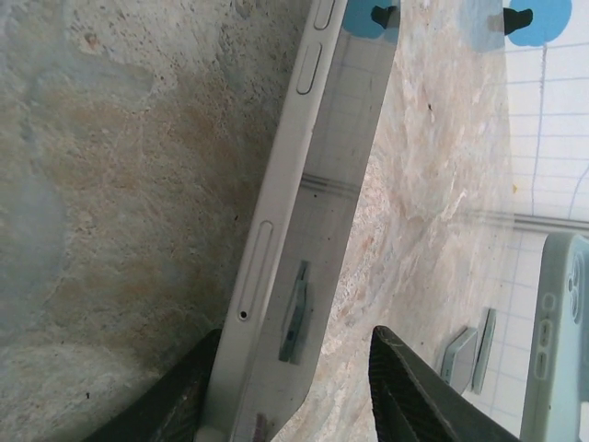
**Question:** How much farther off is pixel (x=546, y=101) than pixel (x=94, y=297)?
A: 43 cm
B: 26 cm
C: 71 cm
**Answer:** A

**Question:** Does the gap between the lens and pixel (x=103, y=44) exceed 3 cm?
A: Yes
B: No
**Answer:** A

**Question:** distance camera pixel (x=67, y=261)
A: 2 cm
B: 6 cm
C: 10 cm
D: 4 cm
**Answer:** B

